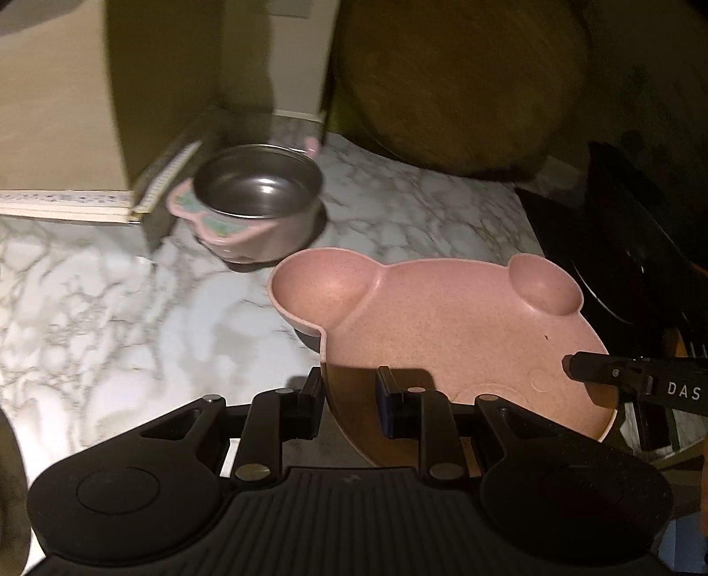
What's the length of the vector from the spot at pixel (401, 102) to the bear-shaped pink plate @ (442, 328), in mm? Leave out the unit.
352

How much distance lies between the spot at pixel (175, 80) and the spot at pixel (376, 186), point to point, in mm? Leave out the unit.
296

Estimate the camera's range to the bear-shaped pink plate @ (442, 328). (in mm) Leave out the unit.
205

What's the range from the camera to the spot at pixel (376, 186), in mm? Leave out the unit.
444

